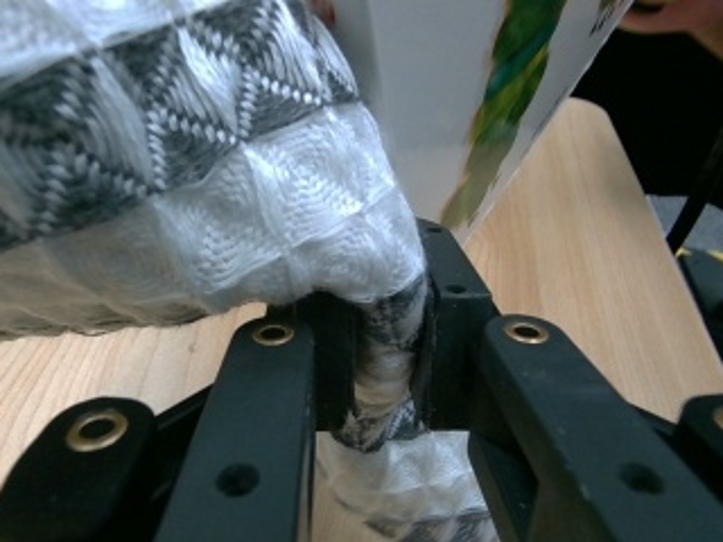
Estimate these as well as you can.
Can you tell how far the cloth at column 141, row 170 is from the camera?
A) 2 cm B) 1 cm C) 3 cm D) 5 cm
D
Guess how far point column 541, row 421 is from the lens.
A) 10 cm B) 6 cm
B
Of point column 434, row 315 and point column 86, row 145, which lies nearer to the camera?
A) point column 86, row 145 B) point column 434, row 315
A
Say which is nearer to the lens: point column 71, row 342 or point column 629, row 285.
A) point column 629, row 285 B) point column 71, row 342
B
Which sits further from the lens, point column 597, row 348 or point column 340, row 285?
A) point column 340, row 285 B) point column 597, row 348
B
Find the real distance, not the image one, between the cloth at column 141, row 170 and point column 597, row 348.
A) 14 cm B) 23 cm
B
